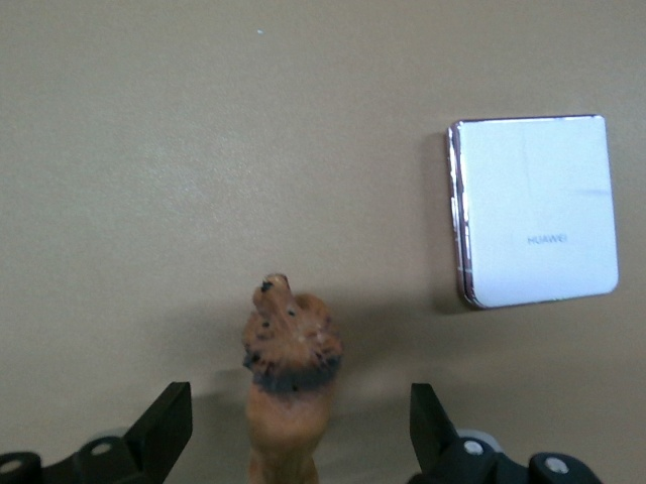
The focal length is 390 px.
Question: How far does the spot at (547, 95) lie from the point of view of this shot (metres)? A rough figure will do. Answer in JSON.
Answer: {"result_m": 0.19}

Question: the spot at (602, 414) further from lens than the lion statue seen at (291, 379)
Answer in JSON.
Answer: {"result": true}

Question: how far away is the spot at (82, 319) from the camera in this shot
Measure in metres. A rough figure will do. Answer in JSON.
Answer: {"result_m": 0.18}

Question: Say the depth of the spot at (189, 321). Measure in metres. A rough figure will do. Answer in JSON.
Answer: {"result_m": 0.18}

